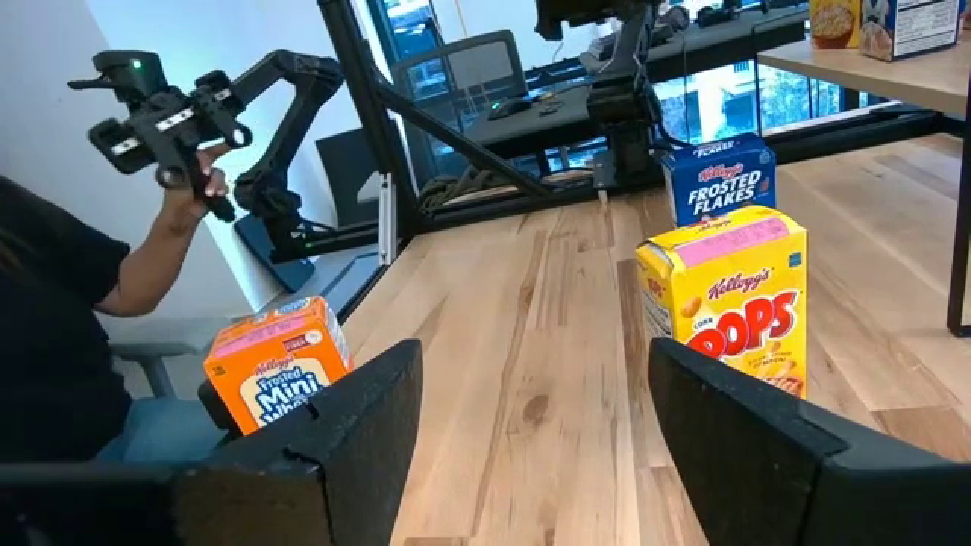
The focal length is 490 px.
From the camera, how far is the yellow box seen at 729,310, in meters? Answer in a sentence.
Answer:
The depth of the yellow box seen at 729,310 is 0.246 metres.
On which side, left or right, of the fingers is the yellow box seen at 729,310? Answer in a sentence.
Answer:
From the hand's current position, the yellow box seen at 729,310 is to the right.
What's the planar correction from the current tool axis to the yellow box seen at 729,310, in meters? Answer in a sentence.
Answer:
The alignment correction needed for the yellow box seen at 729,310 in the tool frame is 0.107 metres right and 0.048 metres down.
